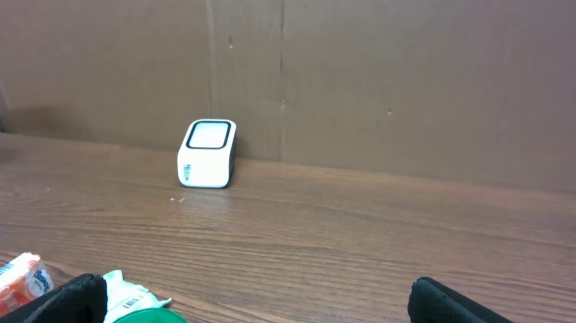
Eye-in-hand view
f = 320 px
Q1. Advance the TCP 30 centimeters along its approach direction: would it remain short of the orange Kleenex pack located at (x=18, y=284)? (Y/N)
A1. N

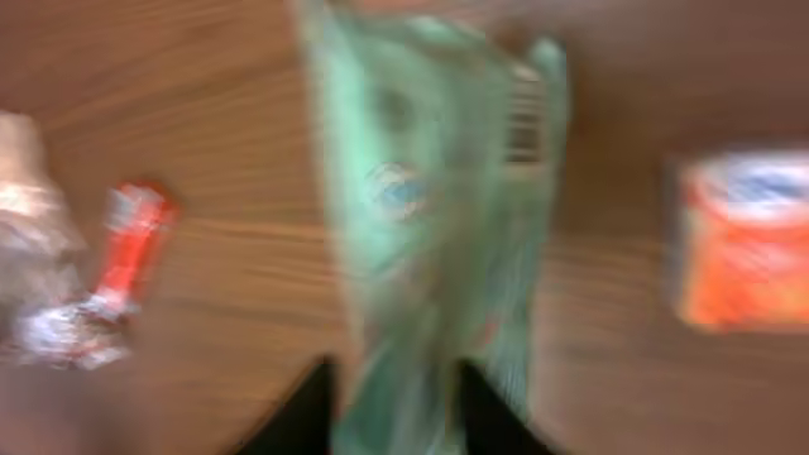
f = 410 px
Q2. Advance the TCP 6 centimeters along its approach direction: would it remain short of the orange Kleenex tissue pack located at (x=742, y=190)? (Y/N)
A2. Y

